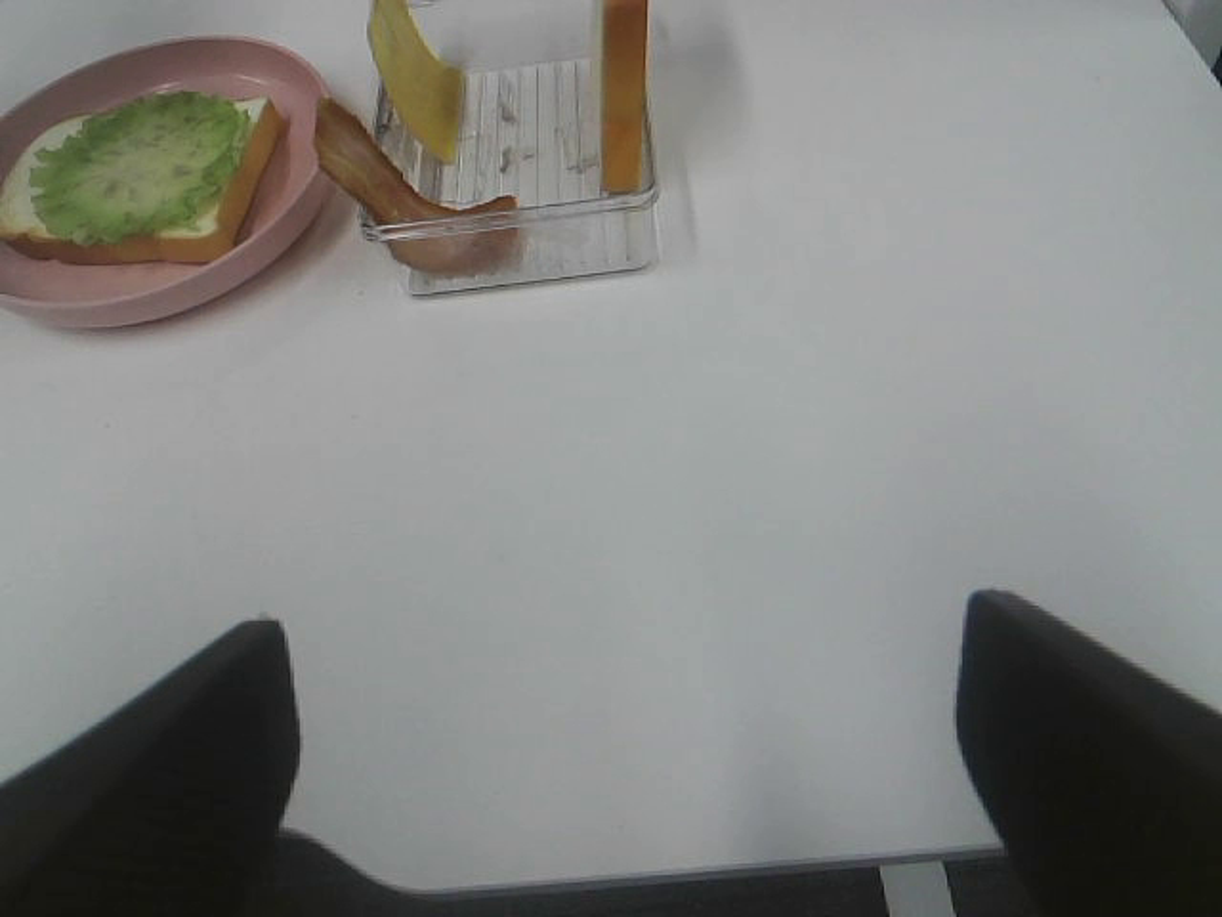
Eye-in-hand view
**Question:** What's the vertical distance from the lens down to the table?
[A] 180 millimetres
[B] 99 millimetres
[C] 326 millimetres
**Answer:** [C] 326 millimetres

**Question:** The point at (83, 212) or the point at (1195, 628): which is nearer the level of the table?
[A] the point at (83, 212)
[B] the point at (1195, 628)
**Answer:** [B] the point at (1195, 628)

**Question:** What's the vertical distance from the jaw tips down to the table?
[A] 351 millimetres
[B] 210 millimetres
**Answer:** [B] 210 millimetres

